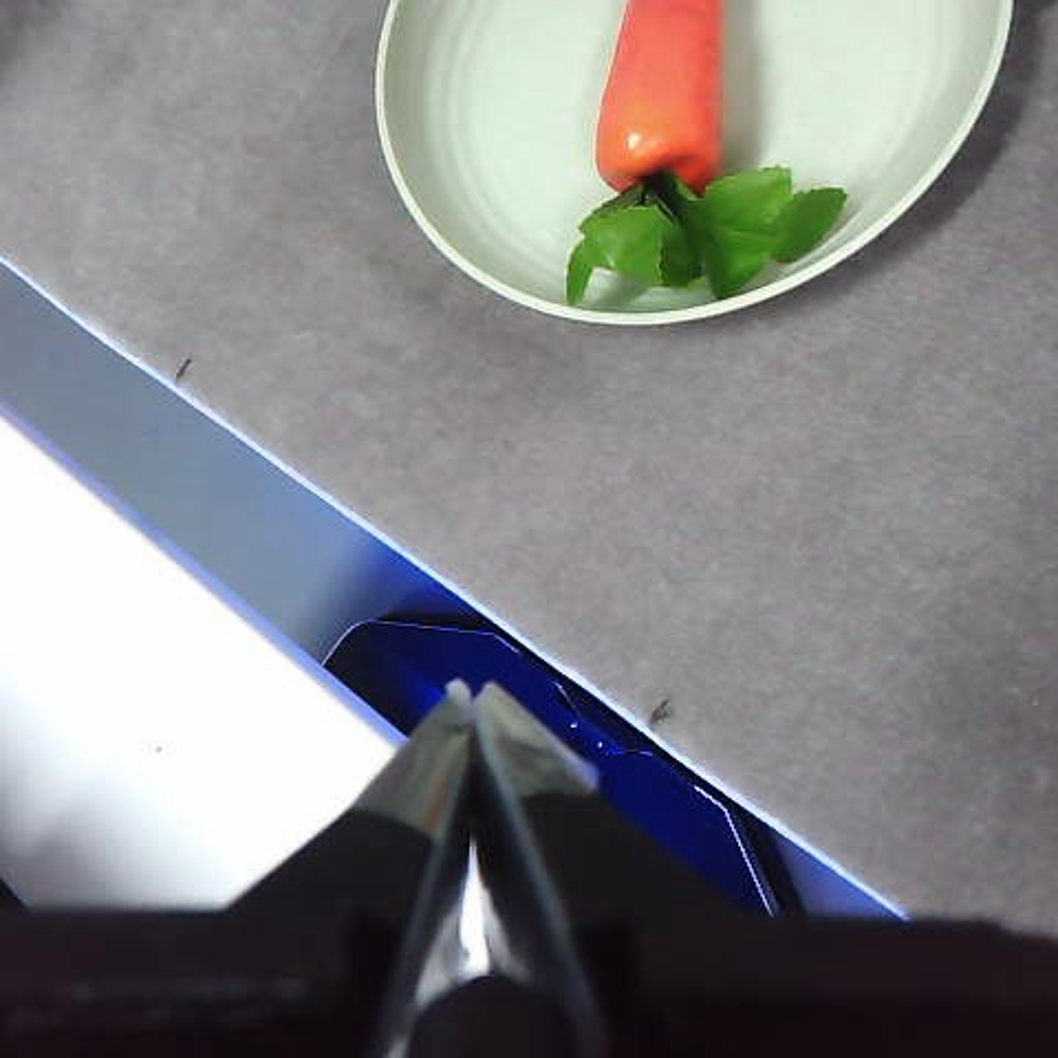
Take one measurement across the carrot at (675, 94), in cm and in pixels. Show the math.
Actual span ≈ 3.6 cm
Edges: (603, 93), (722, 95)
Apparent span = sqrt((722 - 603)^2 + (95 - 93)^2) = 119 px
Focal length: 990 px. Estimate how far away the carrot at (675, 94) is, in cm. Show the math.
Depth = focal length * actual span / apparent span = 990 * 3.6 / 119 = 29.9 cm
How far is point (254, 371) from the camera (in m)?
0.375
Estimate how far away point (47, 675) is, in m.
0.381
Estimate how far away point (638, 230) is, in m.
0.296
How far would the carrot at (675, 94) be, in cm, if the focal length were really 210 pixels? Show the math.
Depth = focal length * actual span / apparent span = 210 * 3.6 / 119 = 6.4 cm
